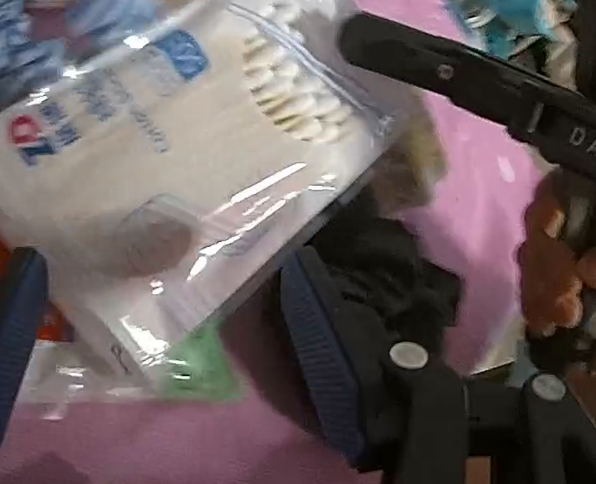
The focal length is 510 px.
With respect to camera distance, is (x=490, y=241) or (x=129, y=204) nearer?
(x=129, y=204)

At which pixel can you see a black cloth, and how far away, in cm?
(390, 274), 18.9 cm

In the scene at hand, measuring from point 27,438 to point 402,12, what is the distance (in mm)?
432

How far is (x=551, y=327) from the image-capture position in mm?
224

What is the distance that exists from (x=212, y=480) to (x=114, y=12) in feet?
0.492

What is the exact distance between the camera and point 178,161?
135 millimetres

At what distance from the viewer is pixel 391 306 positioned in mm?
189

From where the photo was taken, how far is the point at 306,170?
15.6 cm

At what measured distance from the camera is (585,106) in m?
0.132

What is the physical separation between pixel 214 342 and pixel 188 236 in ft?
0.154

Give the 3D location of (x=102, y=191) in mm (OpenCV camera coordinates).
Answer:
(-50, -13, 125)

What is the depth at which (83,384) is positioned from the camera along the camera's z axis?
133 mm

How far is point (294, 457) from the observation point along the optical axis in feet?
0.600

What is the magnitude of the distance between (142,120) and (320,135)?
0.057m

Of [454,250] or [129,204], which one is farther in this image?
[454,250]

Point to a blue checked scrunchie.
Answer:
[31, 0]

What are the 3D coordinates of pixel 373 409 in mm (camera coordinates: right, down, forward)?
(13, 27, 80)

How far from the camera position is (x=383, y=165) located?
24.5 cm
